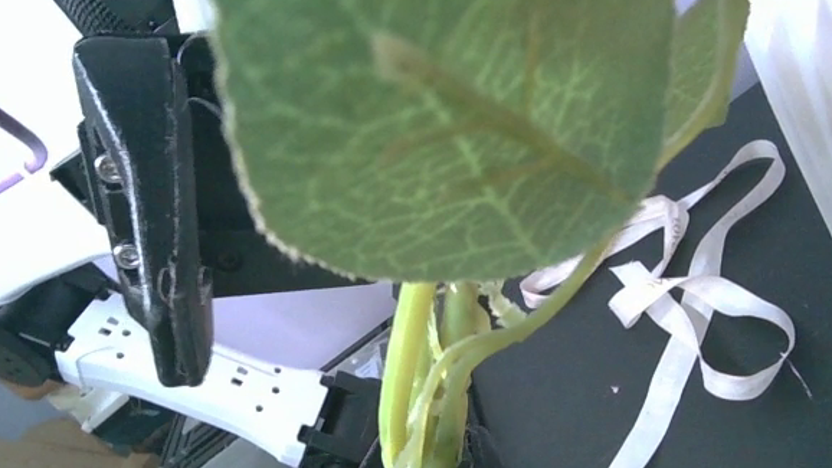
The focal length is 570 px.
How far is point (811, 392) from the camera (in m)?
0.36
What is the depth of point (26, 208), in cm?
30.8
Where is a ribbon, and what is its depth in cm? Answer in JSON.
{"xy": [711, 293], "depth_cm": 45.0}
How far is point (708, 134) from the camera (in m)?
0.60
